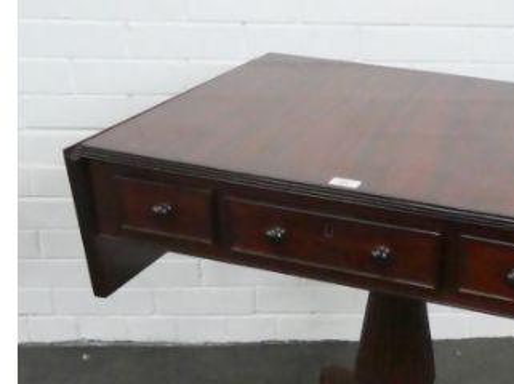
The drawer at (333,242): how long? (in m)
0.34 m
